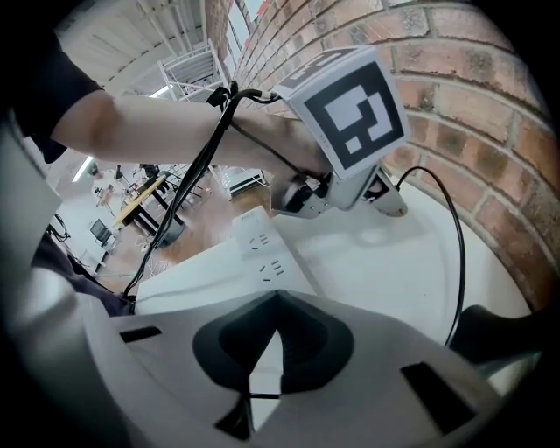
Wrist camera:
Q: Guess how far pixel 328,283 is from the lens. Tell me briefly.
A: Around 5.0 inches.
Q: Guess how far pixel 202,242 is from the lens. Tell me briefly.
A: Around 53.8 inches.
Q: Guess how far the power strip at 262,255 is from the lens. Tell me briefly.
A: Around 5.6 inches.
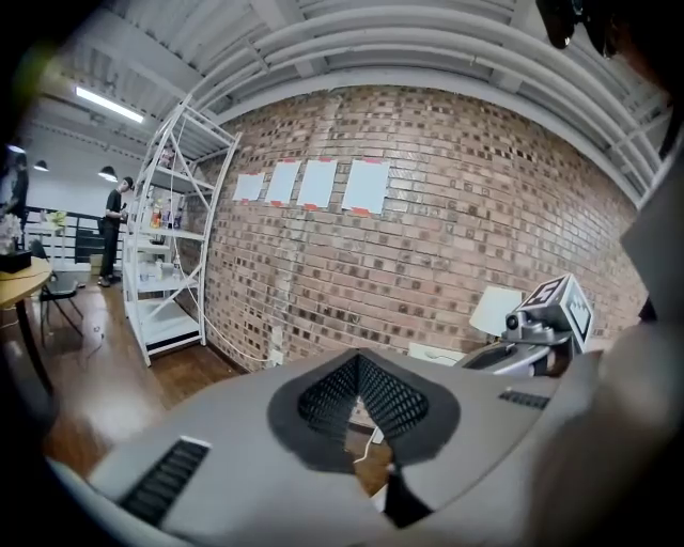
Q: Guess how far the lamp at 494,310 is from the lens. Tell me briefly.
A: Around 18.0 inches.
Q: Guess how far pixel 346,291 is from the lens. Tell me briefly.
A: Around 31.6 inches.
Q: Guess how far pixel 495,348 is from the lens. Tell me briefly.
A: Around 5.6 inches.
